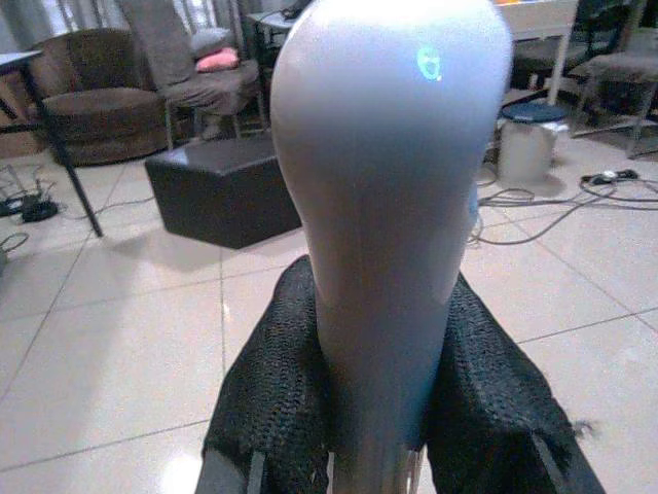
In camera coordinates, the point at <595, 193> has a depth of 1.531 m.
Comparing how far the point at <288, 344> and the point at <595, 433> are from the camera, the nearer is the point at <288, 344>.
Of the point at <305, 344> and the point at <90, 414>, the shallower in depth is the point at <305, 344>.
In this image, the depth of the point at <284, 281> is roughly 0.081 m.
